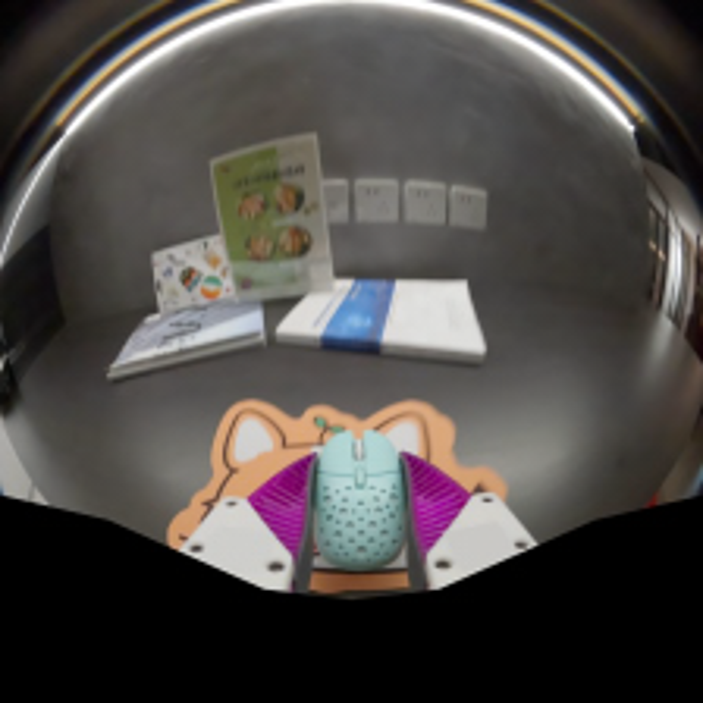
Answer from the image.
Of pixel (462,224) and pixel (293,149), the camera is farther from pixel (462,224).
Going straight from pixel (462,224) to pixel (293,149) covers 38.8 centimetres.
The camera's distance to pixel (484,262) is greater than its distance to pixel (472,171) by 11.7 centimetres.
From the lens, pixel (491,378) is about 32.5 centimetres away.
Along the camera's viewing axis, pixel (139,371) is 35.1 centimetres out.
